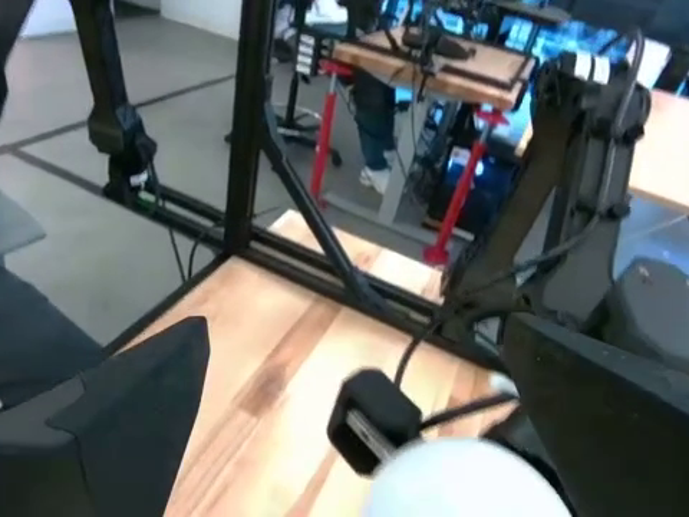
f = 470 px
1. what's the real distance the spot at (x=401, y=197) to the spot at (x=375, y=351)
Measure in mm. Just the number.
2191
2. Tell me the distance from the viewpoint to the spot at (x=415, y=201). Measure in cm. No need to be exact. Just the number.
282
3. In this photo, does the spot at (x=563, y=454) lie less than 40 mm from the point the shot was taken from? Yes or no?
No.
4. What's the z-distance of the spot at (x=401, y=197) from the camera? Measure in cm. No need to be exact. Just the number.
279
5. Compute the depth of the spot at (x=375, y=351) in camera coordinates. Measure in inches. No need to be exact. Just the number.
26
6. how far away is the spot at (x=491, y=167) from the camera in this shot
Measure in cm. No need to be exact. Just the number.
242
